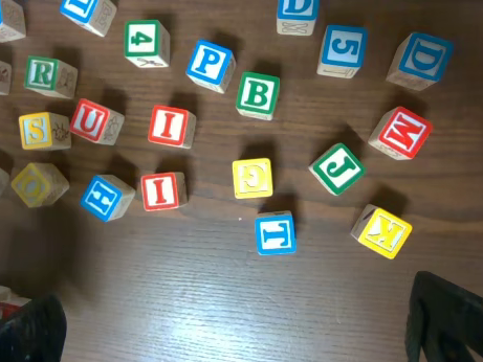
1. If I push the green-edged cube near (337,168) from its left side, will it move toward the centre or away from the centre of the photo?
away from the centre
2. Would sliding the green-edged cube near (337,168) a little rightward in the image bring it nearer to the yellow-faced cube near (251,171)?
no
